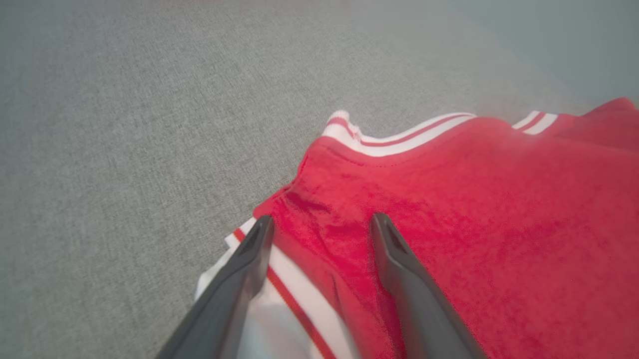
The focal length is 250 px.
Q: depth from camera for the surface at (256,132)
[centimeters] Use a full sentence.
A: The camera is separated from the surface at (256,132) by 13 centimeters.
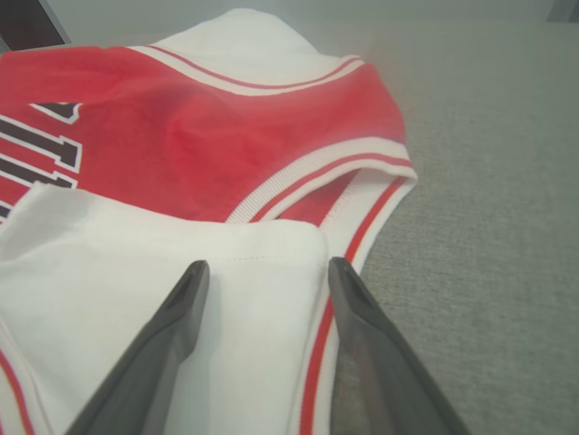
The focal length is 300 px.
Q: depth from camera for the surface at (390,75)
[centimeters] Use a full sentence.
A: The camera is separated from the surface at (390,75) by 20 centimeters.
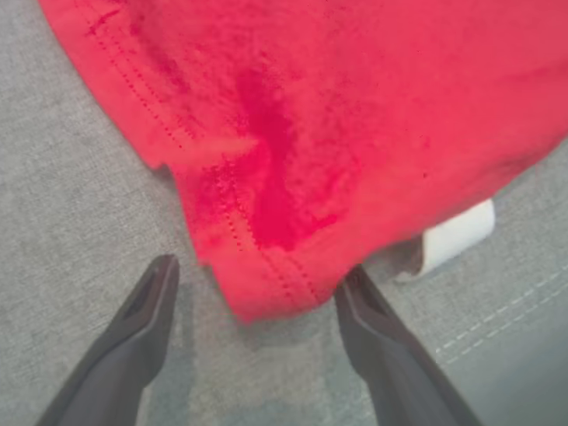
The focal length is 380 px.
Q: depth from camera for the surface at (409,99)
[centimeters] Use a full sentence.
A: The camera is separated from the surface at (409,99) by 13 centimeters.
